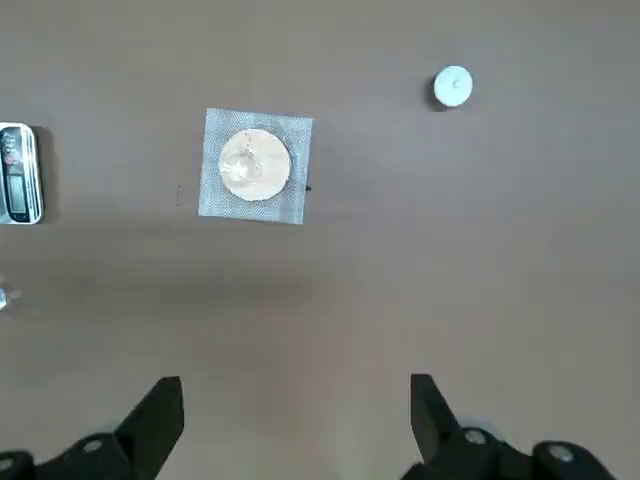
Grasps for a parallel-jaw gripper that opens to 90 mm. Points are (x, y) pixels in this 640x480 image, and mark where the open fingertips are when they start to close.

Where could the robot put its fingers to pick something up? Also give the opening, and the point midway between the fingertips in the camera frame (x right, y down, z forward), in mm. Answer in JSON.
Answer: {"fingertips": [[432, 70], [460, 111]], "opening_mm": 70, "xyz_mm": [179, -215, 548]}

